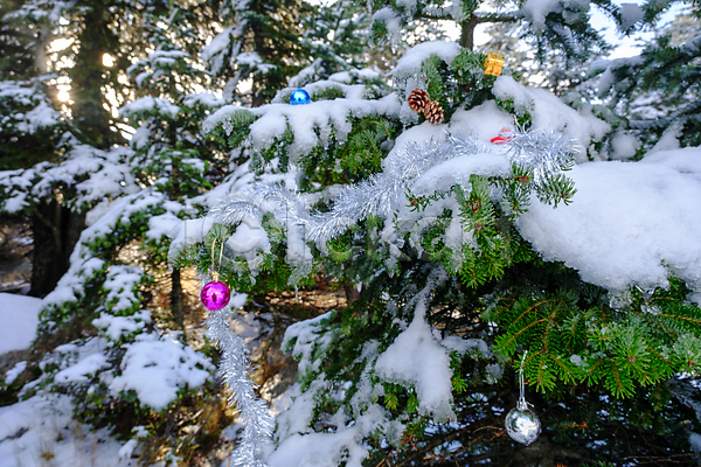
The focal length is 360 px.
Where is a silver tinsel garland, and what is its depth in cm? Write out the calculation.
Pixel: (390, 183)
Edges: (219, 222), (573, 145)
Apparent size = √((573 - 219)² + (222 - 145)²) = 362 px
Actual size ≈ 58.0 cm
Distance from the camera = focal length × actual size / apparent size = 360 × 58.0 / 362 = 57.7 cm
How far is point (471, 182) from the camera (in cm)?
46.8
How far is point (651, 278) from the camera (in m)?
0.47
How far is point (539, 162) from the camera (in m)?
0.48
